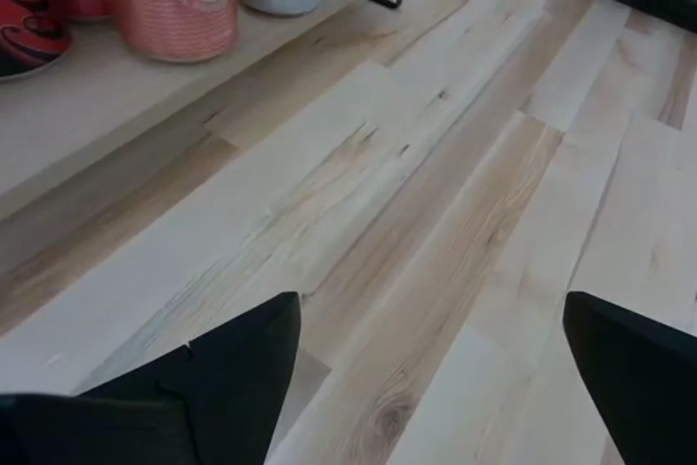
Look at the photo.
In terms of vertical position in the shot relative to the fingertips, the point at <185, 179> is further up.
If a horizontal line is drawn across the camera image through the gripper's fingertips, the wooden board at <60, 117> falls above it.
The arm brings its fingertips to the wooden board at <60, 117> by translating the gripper 17.4 cm to the left, 4.1 cm up and 11.3 cm forward.
